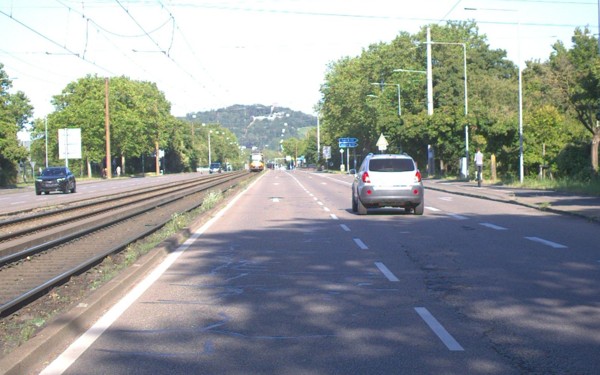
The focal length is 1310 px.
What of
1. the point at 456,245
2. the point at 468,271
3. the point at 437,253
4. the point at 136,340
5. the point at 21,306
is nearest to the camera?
the point at 136,340

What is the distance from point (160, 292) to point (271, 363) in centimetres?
558

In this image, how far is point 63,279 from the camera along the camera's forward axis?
1907cm

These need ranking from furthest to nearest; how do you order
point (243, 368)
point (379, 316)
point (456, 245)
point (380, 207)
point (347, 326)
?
point (380, 207) > point (456, 245) > point (379, 316) > point (347, 326) > point (243, 368)

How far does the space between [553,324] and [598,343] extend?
4.48 feet

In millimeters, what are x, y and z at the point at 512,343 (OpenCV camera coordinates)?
(1832, 1333, 11238)

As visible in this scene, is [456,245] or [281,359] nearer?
[281,359]

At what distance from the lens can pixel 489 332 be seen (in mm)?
11905

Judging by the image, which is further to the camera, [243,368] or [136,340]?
[136,340]

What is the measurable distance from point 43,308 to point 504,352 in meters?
6.11

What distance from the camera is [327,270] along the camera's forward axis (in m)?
18.7

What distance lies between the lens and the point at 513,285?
634 inches

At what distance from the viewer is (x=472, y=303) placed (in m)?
14.2

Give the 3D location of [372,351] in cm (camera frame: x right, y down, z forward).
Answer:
(60, 135, 1078)

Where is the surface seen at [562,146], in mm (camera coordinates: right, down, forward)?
(14575, -2252, 72526)

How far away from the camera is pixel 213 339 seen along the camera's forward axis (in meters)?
11.4

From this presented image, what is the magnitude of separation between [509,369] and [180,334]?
330 centimetres

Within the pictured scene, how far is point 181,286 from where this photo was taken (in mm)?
16213

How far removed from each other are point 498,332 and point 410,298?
9.62ft

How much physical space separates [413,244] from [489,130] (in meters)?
51.6

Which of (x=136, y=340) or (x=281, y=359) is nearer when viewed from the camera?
(x=281, y=359)

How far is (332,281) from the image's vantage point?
1697 centimetres

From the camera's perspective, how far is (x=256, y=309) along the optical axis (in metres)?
13.8
